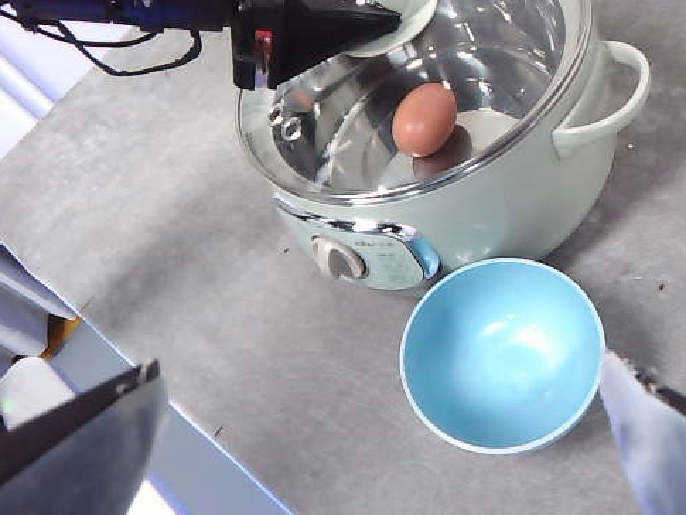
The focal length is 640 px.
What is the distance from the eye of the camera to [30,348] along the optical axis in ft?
5.64

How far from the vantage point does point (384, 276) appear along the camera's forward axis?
15.99 inches

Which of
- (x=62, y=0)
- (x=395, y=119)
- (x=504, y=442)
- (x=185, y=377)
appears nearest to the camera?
(x=62, y=0)

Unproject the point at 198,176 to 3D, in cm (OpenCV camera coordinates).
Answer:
(-14.5, -8.2, 65.5)

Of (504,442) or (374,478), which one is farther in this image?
(374,478)

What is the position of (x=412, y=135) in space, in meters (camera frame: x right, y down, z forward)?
(0.049, -0.086, 0.445)

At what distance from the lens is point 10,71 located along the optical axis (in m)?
1.36

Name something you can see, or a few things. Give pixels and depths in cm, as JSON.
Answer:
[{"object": "reddish-brown egg", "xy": [425, 119], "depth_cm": 44.0}, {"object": "lid", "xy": [492, 44], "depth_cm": 45.2}, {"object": "plate", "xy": [502, 357], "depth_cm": 40.5}, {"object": "steamer", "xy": [521, 187], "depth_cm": 35.8}]

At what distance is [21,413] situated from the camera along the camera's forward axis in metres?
0.58

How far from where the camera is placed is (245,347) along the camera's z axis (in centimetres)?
51.5

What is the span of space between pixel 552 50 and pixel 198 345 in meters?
0.35

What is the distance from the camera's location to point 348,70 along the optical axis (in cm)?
47.2

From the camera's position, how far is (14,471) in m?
0.09

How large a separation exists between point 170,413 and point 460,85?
0.34m

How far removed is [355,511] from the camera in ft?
1.34

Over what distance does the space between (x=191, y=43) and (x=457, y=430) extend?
0.61m

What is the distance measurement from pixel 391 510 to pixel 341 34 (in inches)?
11.32

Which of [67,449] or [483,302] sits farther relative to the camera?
[483,302]
